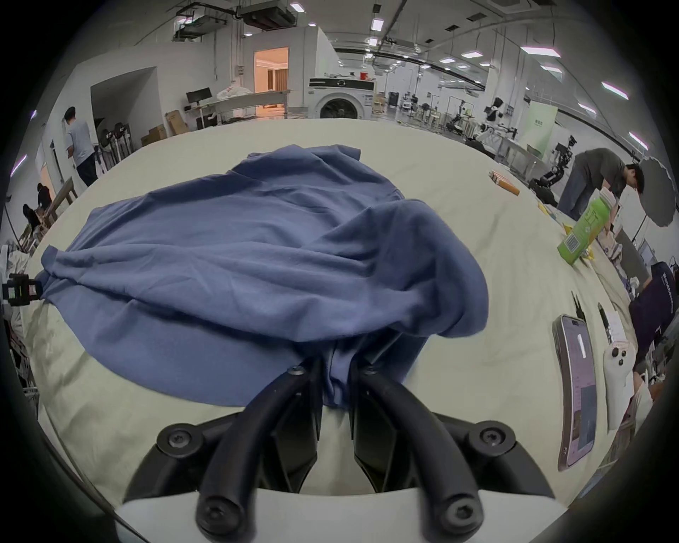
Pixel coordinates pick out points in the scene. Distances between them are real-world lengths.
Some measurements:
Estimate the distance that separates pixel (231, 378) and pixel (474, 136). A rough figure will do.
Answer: 209 inches
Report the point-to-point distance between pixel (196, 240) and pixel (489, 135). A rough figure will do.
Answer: 207 inches
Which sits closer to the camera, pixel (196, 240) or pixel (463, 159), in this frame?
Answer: Pixel (196, 240)
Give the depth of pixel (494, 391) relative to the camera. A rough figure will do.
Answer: 4 inches
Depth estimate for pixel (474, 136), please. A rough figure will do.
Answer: 124 inches
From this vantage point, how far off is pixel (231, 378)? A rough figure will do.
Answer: 3 inches
